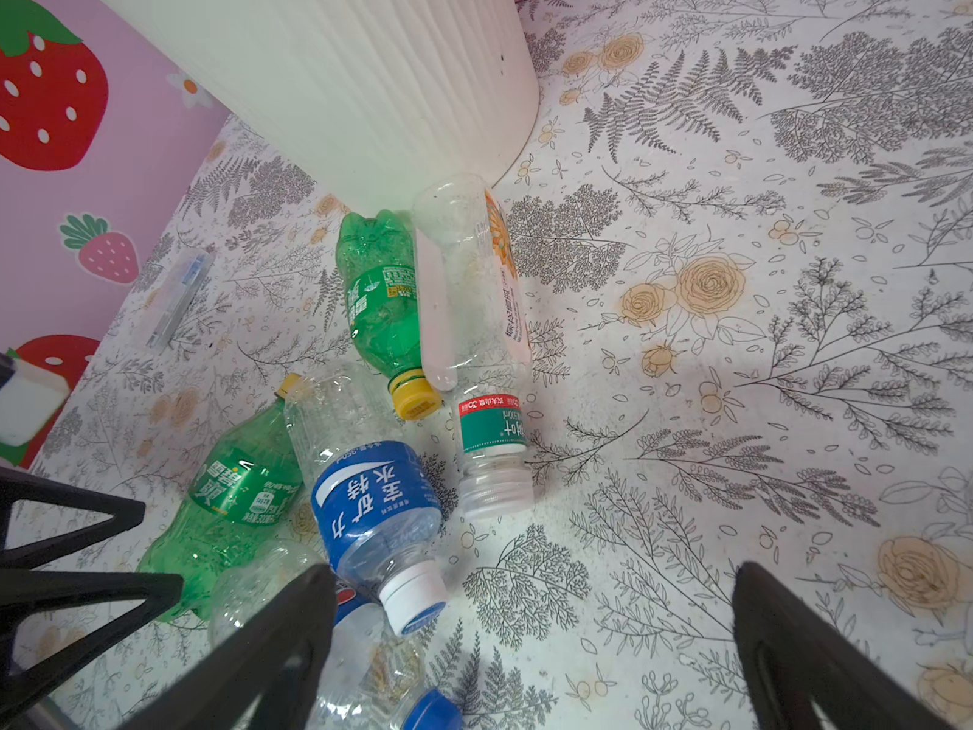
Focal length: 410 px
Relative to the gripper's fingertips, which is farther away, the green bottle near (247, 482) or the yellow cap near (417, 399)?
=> the green bottle
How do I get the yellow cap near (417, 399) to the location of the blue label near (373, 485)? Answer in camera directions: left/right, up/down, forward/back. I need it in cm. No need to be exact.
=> 1 cm to the left, 4 cm down, 4 cm back
